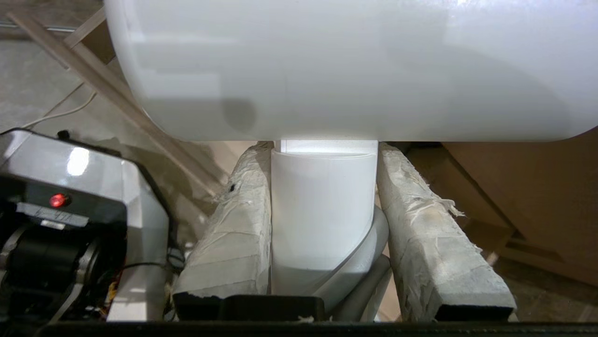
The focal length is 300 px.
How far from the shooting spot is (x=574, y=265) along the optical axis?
1.806 ft

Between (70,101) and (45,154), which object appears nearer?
(45,154)

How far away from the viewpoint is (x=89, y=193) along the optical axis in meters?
0.629

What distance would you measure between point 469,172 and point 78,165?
0.784 meters

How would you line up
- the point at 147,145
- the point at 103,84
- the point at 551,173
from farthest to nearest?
1. the point at 147,145
2. the point at 103,84
3. the point at 551,173

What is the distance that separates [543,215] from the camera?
50.6cm

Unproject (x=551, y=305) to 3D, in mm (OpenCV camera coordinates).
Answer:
(509, 275, 606)

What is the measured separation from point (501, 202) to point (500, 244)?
199 mm

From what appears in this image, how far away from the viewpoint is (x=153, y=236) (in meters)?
0.662

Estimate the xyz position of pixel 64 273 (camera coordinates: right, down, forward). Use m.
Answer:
(-0.504, 0.222, 0.645)

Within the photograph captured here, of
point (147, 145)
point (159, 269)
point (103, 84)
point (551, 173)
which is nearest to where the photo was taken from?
point (551, 173)

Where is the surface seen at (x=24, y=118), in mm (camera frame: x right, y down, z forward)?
(-727, -134, 799)

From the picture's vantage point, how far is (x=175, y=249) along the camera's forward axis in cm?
72.4

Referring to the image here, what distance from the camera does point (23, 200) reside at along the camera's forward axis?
0.599m

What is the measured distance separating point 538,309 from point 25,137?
1.102m

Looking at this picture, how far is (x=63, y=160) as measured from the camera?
0.617 meters

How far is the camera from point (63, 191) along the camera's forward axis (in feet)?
2.015

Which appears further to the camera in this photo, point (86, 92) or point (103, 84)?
point (86, 92)

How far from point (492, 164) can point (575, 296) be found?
33.5 centimetres

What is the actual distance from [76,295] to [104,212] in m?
0.183

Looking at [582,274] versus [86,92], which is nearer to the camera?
[582,274]

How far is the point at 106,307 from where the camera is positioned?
66.6 centimetres

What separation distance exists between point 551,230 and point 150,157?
0.951 m
